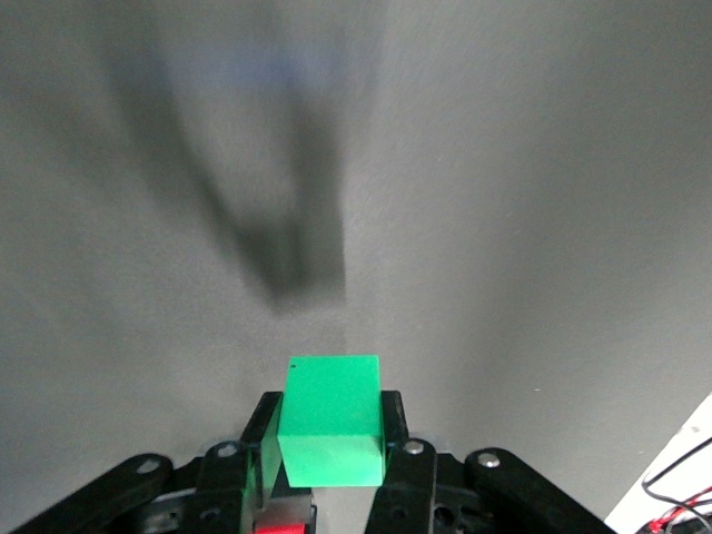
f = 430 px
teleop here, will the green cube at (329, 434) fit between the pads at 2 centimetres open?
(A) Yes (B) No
(B)
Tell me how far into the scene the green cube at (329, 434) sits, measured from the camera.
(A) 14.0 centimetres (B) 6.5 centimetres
(A)
